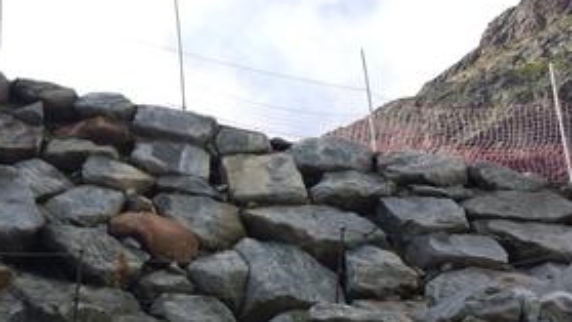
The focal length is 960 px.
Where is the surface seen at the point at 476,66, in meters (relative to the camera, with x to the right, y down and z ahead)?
(12.07, -5.94, 64.35)

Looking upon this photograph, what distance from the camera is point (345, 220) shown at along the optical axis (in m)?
13.6

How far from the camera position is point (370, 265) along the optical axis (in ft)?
41.5

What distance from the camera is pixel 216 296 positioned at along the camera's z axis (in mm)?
11334

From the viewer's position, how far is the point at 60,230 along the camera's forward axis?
1123 cm

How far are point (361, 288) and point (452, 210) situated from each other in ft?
8.57

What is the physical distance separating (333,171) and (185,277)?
4.12 meters

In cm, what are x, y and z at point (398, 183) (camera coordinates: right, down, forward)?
(170, 36, 1500)

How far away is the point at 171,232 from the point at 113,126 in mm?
2901

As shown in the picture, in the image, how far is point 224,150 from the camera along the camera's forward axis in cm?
1474

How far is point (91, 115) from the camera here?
14493 millimetres

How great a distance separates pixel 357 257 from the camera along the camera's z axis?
1278 cm

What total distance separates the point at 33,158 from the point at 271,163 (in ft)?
11.8

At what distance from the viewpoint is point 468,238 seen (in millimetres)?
13788

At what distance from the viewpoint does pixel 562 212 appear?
15.1m

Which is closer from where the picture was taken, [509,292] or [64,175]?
[509,292]

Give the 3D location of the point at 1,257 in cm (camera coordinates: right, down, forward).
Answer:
(-328, 110, 1079)

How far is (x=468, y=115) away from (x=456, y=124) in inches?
106

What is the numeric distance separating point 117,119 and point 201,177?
1.75m

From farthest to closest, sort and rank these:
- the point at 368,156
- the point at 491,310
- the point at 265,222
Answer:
1. the point at 368,156
2. the point at 265,222
3. the point at 491,310

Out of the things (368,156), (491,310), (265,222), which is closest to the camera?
(491,310)

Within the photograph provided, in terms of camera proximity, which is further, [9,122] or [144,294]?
[9,122]
